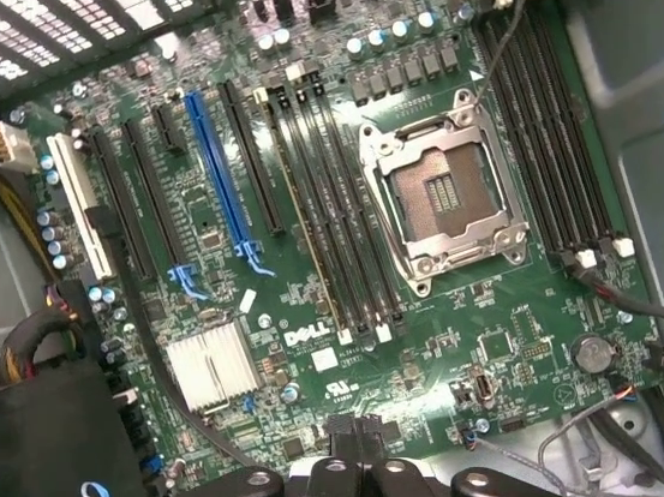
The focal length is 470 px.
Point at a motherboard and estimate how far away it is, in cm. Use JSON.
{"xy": [356, 225], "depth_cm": 27.4}
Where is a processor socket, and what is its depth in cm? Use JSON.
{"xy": [441, 189], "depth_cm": 26.8}
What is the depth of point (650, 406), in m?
0.285
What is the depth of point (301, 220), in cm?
25.5
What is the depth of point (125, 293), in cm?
27.4
